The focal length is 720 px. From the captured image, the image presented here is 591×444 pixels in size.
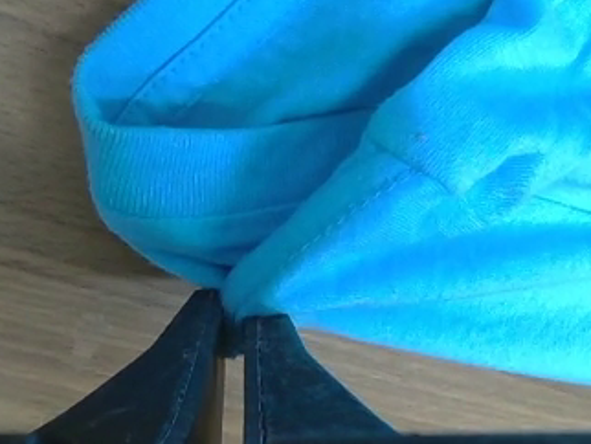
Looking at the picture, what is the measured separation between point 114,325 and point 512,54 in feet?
0.333

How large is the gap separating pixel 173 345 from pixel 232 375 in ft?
0.224

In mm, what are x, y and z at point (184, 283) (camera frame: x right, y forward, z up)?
(-25, 158, -14)

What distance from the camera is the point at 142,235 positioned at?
13.8 cm

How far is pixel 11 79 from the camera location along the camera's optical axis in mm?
125

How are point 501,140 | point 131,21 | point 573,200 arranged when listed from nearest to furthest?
1. point 131,21
2. point 501,140
3. point 573,200

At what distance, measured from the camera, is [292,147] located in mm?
142

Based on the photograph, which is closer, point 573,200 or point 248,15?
point 248,15

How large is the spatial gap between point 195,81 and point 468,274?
74 millimetres

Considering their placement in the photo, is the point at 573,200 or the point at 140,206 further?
the point at 573,200

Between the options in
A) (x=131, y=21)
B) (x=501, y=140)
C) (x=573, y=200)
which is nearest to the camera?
(x=131, y=21)

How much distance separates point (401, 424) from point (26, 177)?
0.124 metres

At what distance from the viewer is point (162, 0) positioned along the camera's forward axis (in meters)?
0.123

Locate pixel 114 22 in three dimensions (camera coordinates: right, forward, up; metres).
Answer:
(-0.031, 0.123, 0.034)

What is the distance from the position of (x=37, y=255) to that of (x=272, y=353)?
6.4 cm

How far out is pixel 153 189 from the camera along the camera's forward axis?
0.134 meters

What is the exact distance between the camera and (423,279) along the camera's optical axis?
157 millimetres

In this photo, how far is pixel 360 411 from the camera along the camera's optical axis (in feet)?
0.286

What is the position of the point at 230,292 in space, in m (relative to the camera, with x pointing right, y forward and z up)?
(-0.013, 0.144, -0.014)

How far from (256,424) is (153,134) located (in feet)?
0.214

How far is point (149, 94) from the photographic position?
130 millimetres

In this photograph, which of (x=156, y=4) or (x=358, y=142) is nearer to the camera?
(x=156, y=4)

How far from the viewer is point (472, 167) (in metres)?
0.142
